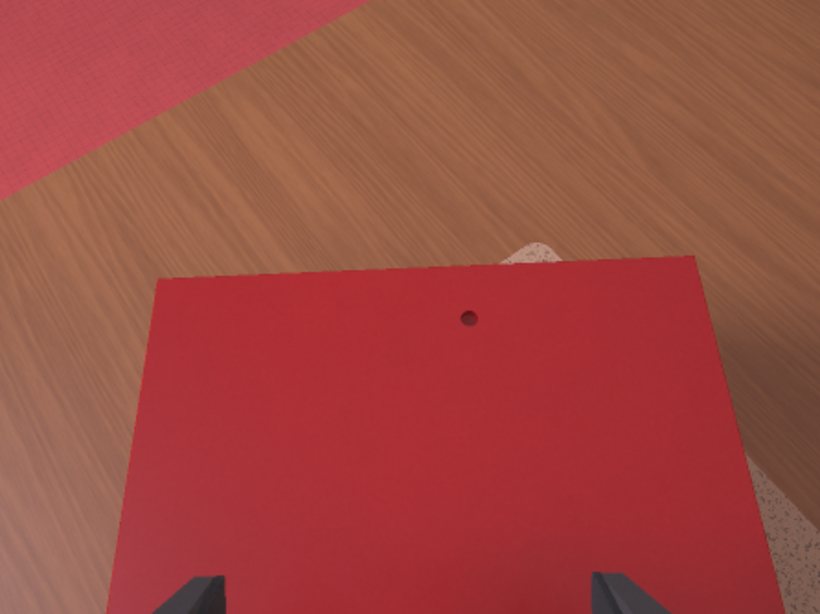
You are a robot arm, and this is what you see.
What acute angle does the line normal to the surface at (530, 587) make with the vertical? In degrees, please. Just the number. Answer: 0
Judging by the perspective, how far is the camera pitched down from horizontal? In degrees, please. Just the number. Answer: 64
